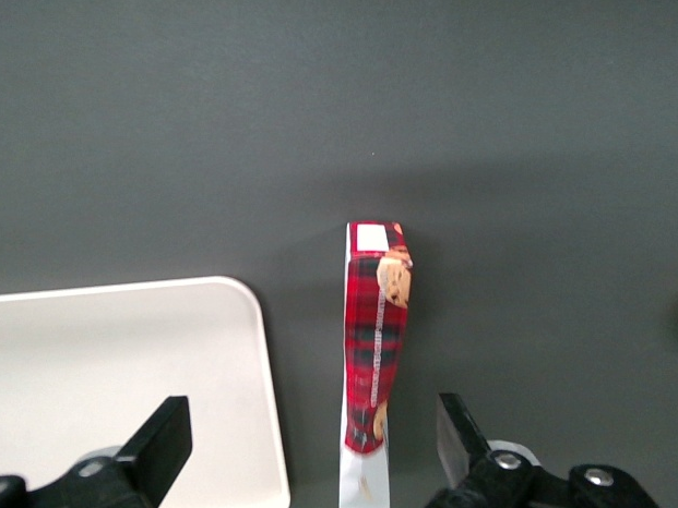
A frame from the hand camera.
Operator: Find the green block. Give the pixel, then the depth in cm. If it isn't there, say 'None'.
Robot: None
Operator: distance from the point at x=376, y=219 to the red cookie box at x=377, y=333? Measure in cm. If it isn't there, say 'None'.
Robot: About 9.5 centimetres.
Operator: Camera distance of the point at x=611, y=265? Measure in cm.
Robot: Roughly 34.6 centimetres.
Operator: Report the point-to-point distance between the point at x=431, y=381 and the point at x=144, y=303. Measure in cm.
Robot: 25.2 centimetres or so.
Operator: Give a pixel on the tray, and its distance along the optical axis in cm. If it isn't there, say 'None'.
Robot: x=121, y=354, 35.3 centimetres
